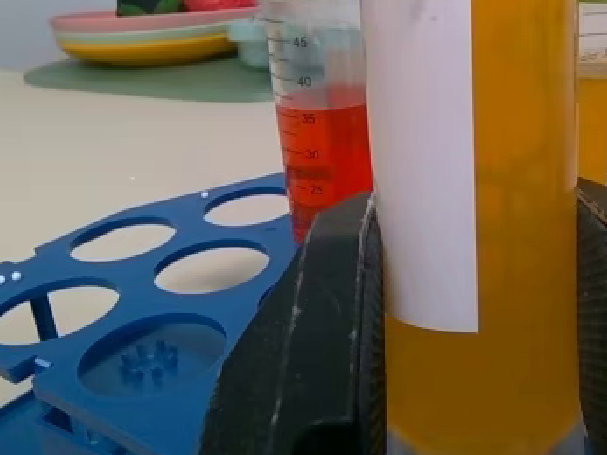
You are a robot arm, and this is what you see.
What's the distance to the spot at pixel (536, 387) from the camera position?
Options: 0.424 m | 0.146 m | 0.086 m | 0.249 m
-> 0.086 m
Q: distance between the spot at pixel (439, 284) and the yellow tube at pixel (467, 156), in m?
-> 0.016 m
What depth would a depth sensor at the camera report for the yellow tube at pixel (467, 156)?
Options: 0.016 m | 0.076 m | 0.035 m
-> 0.076 m
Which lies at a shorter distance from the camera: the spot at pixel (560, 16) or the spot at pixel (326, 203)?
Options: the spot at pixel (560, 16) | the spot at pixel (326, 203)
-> the spot at pixel (560, 16)
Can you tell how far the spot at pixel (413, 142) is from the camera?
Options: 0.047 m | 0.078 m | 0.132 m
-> 0.078 m
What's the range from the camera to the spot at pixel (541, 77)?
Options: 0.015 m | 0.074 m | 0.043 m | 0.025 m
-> 0.074 m
